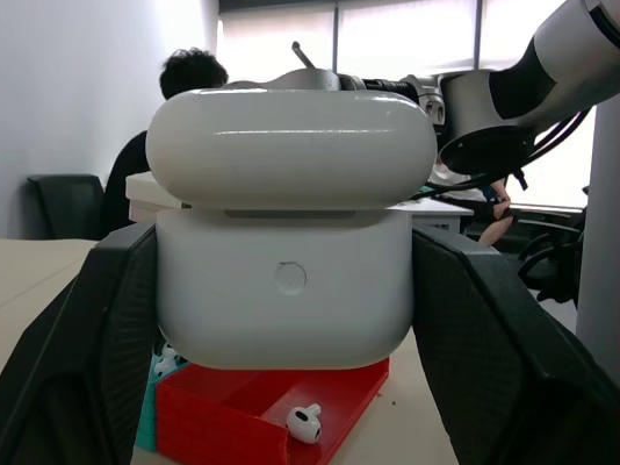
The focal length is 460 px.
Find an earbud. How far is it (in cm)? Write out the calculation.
Location: (303, 424)
Edges: (286, 423), (319, 423)
Size in the image = 319 − 286 = 33 px
Actual size ≈ 1.7 cm
Depth = focal length × actual size ÷ size in the image = 460 × 1.7 ÷ 33 = 23.7 cm
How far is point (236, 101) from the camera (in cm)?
8.1
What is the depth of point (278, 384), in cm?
29.2
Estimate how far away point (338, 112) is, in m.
0.08
